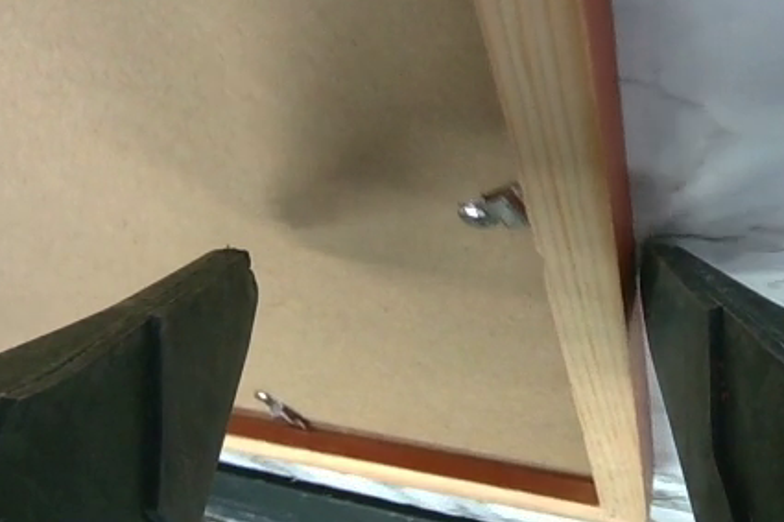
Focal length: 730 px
Say whether the small metal clip at <281, 412> is left of the gripper. Yes or no? Yes
What's the distance from my viewpoint to the small metal clip at <281, 412>? In inches, please. 9.6
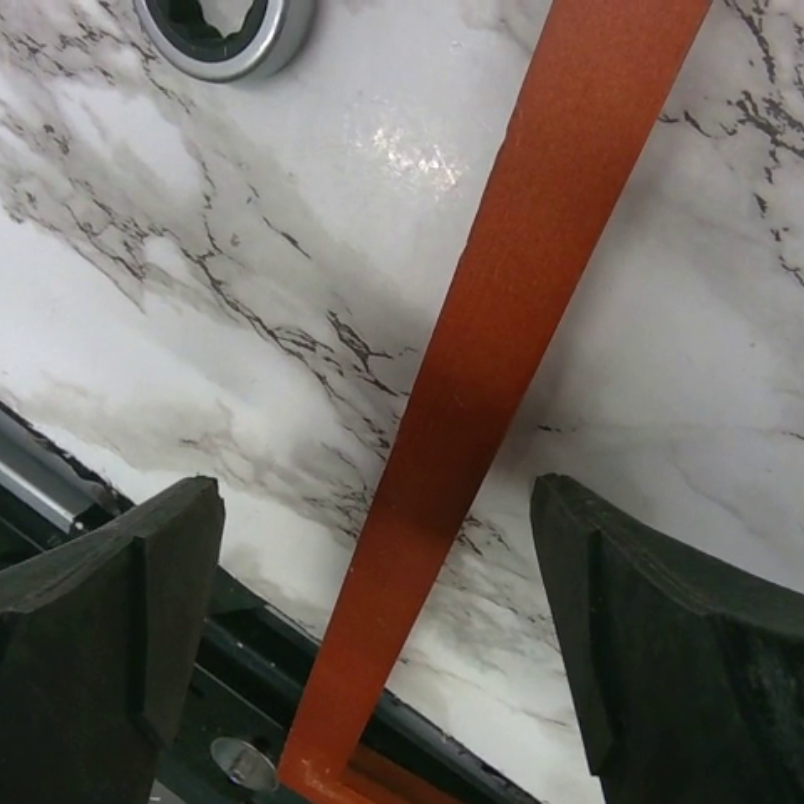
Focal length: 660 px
Say whether the brown strip at <607, 59> is left of the gripper. Yes or no? No
What's the distance from my viewpoint to the brown strip at <607, 59>? In inches, please. 3.8
